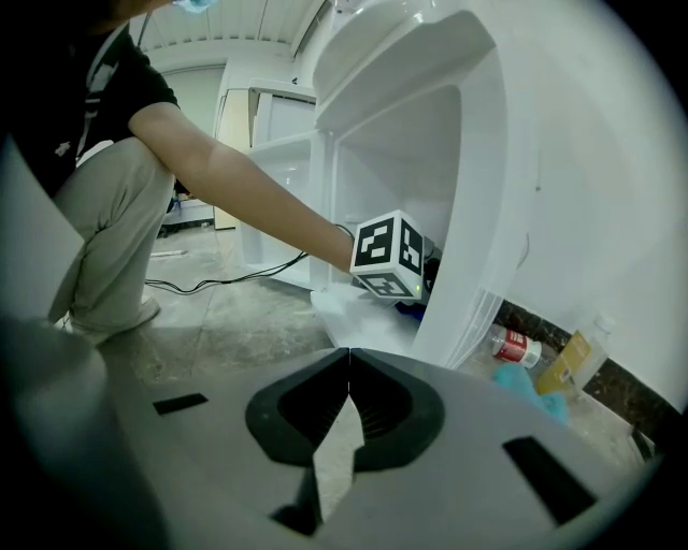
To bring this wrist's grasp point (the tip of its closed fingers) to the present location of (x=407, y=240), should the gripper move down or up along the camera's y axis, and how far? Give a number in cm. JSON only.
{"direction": "up", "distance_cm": 8.7}

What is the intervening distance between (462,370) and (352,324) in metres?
0.23

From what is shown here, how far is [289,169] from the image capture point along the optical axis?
0.34m

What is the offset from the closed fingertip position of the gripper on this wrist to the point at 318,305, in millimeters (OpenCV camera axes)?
(-50, 19, 234)

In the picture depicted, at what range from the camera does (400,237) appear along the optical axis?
0.16 meters

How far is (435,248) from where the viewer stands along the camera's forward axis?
0.26 metres

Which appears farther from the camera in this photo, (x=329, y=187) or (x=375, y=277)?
(x=329, y=187)

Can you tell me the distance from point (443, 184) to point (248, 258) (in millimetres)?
531

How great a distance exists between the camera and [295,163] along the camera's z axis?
1.084 feet

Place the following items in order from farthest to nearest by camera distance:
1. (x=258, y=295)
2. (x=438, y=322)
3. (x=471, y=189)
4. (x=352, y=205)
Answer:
(x=258, y=295), (x=352, y=205), (x=438, y=322), (x=471, y=189)

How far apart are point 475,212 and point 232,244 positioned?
3.786 ft

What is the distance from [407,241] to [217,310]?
45.9cm

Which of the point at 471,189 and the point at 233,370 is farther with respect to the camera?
the point at 233,370

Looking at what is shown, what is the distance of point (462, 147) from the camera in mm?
88

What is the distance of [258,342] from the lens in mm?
287

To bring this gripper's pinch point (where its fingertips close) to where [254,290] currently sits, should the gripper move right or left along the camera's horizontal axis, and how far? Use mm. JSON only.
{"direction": "left", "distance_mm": 270}

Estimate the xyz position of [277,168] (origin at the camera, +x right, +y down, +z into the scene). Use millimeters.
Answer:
(-170, -262, 350)

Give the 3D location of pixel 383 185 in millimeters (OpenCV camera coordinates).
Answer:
(80, -184, 316)

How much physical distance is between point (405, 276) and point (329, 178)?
239 millimetres

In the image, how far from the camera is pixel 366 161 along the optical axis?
0.28 m

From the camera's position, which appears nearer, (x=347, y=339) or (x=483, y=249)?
(x=483, y=249)

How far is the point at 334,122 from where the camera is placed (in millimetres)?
221

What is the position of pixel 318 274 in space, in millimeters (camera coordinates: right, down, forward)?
(-61, 6, 367)

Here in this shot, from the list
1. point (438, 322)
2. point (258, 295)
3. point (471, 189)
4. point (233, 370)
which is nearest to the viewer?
point (471, 189)

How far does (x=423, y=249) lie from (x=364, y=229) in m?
0.08

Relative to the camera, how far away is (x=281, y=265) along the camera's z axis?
43.9 centimetres

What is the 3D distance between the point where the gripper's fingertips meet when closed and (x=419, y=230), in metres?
0.17
